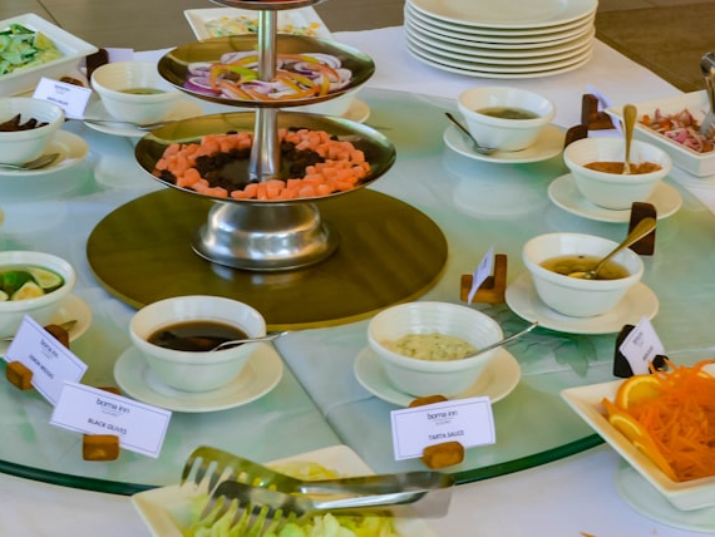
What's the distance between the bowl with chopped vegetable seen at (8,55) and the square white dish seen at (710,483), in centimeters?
131.0 centimeters
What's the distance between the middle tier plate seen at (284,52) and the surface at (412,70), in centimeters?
71.0 centimeters
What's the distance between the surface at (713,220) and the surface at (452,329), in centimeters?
50.7 centimeters
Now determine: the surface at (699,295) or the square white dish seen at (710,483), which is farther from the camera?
the surface at (699,295)
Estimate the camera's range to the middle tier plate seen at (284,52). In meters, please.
2.409 meters
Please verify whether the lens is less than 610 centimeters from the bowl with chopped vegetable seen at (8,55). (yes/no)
yes
